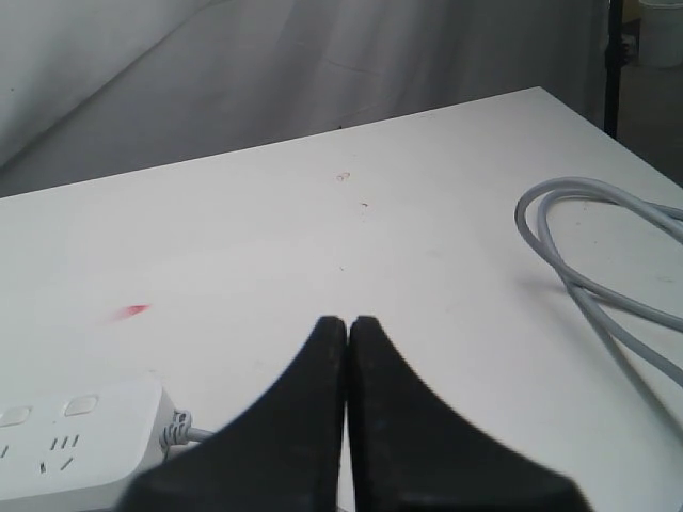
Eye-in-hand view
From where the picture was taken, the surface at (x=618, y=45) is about 87 cm away.
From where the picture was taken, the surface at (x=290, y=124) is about 96 cm away.
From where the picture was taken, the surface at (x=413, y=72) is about 94 cm away.
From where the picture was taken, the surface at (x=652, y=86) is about 224 cm away.
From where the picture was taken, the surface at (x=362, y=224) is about 49 cm away.
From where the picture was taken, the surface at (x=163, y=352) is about 39 cm away.
